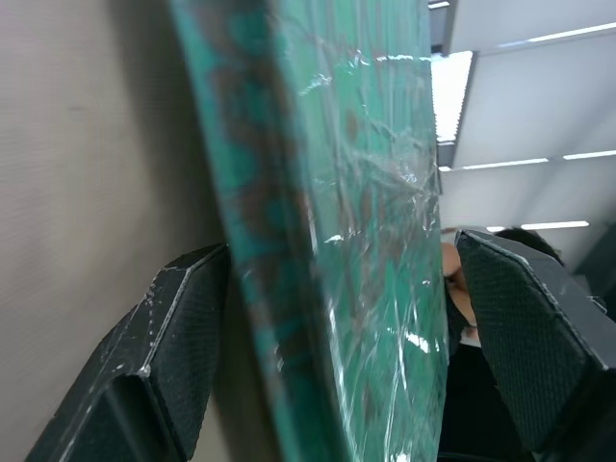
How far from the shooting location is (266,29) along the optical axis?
0.070m

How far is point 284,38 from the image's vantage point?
70 mm

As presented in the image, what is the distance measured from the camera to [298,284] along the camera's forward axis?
0.257 ft

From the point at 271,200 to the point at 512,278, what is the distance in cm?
5.1

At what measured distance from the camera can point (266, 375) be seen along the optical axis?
0.085 metres

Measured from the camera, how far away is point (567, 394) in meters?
0.062

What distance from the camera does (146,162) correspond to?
9.0 cm

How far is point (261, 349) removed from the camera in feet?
0.274

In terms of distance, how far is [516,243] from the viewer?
8.6cm

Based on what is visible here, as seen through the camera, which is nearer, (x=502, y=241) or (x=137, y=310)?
(x=137, y=310)

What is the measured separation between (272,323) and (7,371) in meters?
0.047

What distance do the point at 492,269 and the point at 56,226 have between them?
0.300 ft

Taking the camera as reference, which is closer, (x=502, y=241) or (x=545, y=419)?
(x=545, y=419)

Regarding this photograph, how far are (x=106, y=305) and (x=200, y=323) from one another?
0.020 metres

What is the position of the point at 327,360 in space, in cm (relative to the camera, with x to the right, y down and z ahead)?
(0.4, 2.8, 8.1)

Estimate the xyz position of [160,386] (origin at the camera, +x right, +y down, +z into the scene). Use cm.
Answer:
(-2.5, 2.6, 6.3)

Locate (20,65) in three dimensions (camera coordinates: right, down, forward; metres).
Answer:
(-0.052, -0.030, 0.068)

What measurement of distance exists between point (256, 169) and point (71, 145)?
38 millimetres

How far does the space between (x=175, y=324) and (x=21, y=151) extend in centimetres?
4.2

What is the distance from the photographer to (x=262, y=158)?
7.5cm
